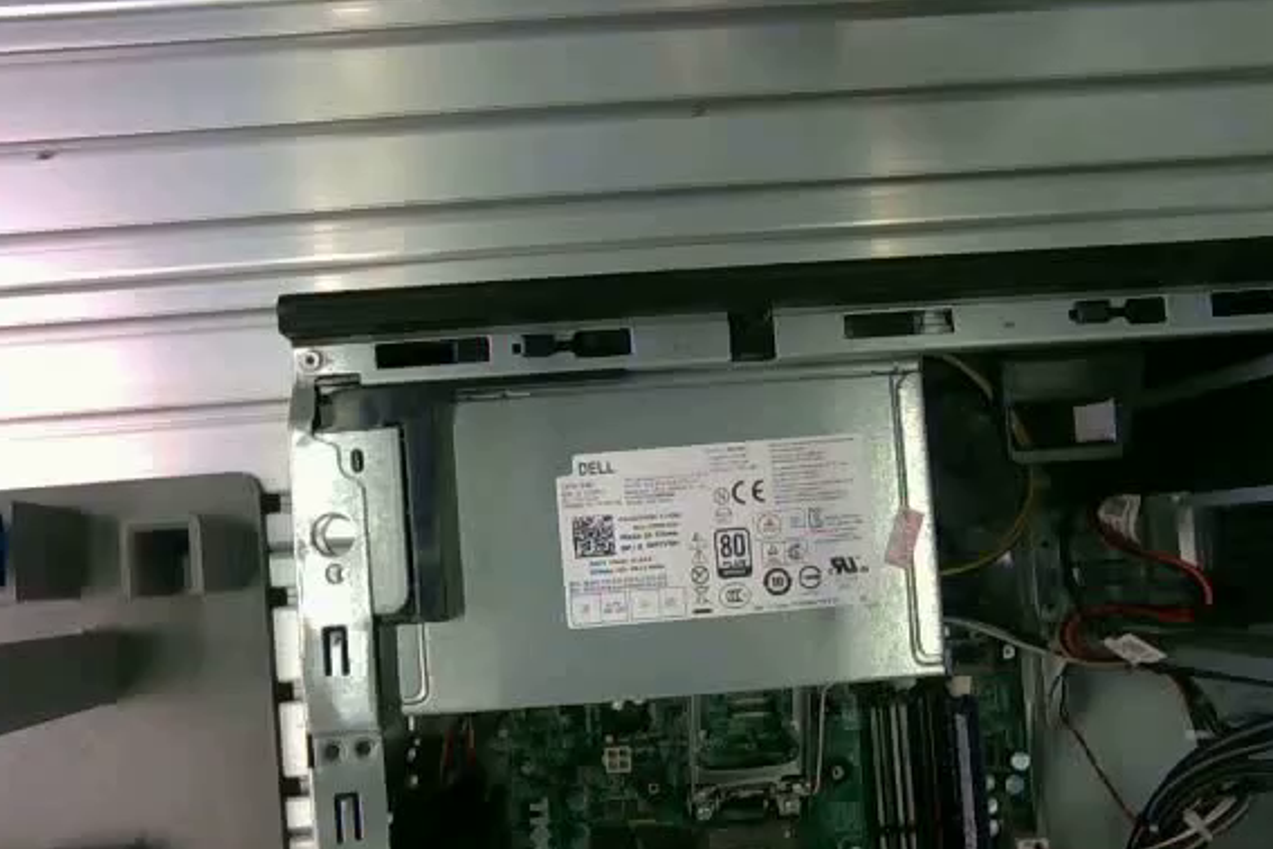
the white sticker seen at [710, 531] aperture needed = 1.7 in
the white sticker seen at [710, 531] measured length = 3.0 in
